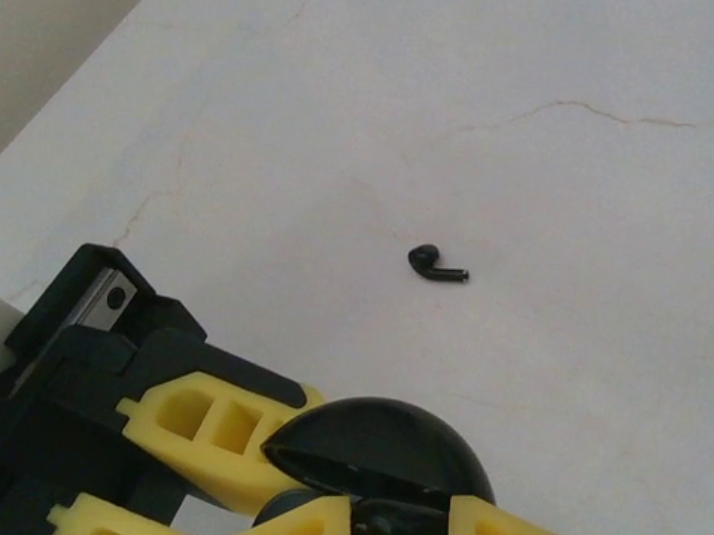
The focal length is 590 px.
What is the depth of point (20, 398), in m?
0.125
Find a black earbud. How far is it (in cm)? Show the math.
Location: (424, 257)
Opposite edges: (413, 249), (454, 281)
Apparent span = sqrt((454 - 413)^2 + (281 - 249)^2) = 52 px
True span: about 2.6 cm
Distance = focal length * true span / apparent span = 590 * 2.6 / 52 = 29.5 cm
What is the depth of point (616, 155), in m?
0.285
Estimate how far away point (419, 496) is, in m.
0.101
